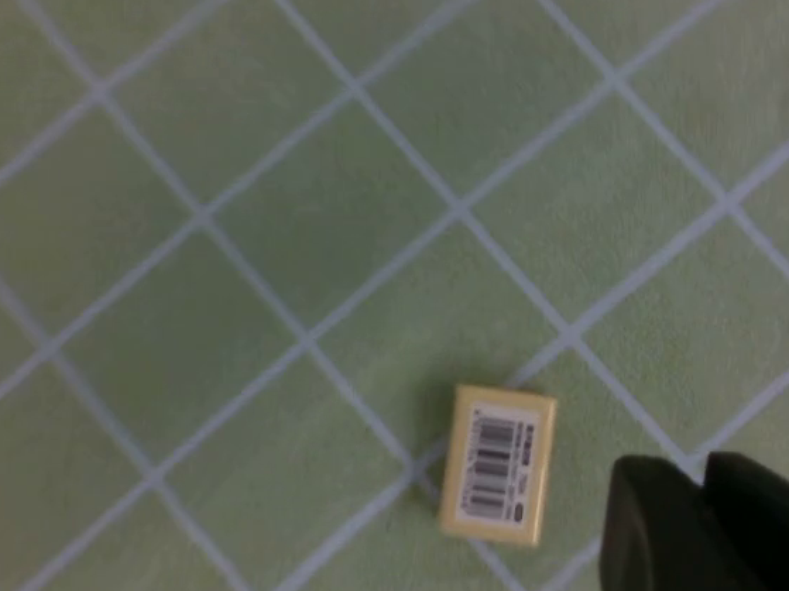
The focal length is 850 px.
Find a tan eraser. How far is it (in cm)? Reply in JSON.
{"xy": [500, 449], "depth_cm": 19.8}
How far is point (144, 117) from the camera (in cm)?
21.3
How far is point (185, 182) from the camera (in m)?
0.211
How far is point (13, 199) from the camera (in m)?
0.213
